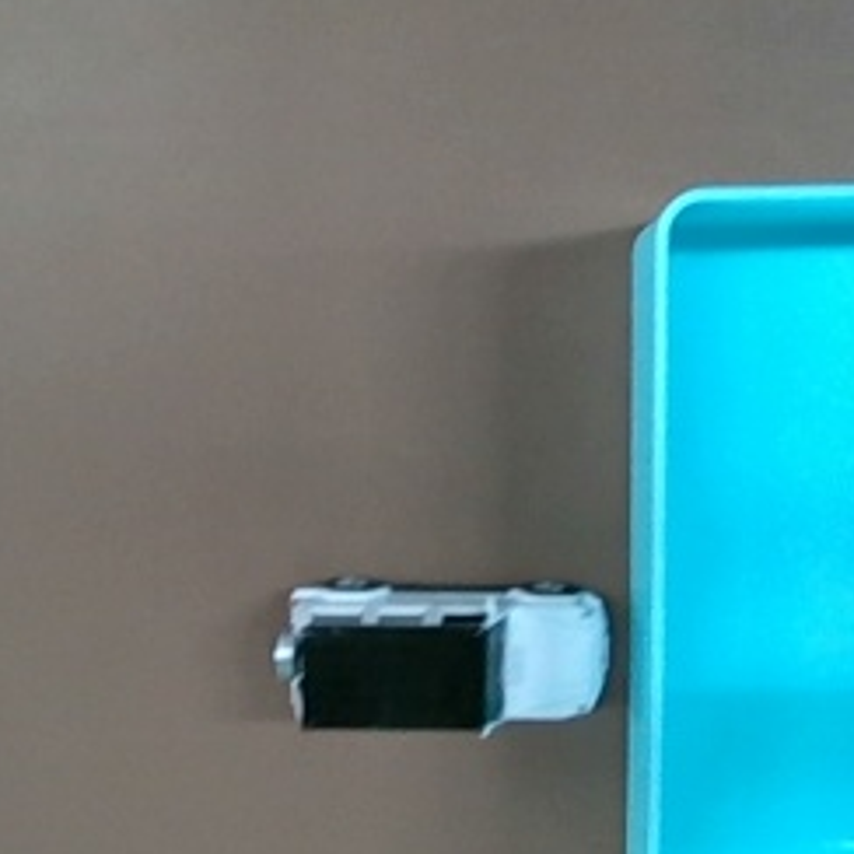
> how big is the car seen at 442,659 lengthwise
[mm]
119 mm
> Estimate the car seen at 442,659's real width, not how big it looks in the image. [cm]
5.0 cm
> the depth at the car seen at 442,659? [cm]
46.1 cm
